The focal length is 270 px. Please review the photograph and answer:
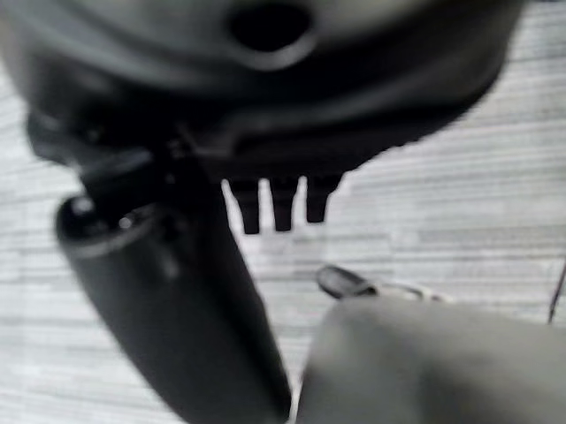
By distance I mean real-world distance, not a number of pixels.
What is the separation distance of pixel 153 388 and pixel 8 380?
121.8 centimetres

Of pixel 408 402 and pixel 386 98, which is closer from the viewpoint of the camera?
pixel 386 98

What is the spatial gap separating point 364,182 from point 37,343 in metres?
1.054

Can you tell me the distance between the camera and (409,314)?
0.106m

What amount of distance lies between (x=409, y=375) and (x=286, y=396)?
0.039m

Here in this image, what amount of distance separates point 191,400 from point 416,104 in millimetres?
88

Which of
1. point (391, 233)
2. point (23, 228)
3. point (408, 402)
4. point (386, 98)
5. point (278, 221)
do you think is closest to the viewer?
point (386, 98)

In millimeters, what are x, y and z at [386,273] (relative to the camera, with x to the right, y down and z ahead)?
(231, 115, 588)

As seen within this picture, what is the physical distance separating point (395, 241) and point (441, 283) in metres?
0.124

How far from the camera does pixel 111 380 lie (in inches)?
29.33

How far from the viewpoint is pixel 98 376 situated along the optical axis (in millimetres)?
753

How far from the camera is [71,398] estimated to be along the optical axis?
0.768 meters

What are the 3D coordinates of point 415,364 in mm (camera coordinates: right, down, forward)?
(40, 43, 81)

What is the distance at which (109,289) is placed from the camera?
2.13 inches

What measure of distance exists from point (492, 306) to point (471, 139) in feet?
1.148

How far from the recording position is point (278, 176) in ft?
0.234

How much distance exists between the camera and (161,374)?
6.6 centimetres

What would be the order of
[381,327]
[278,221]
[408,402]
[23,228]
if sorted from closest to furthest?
[408,402], [381,327], [278,221], [23,228]

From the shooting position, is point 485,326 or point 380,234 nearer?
point 485,326

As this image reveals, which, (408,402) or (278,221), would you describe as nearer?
(408,402)

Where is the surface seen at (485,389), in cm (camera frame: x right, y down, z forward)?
(5.2, 4.3, 6.8)

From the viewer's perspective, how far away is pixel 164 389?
6.9 cm

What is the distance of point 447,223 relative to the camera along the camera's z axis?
56.9 centimetres
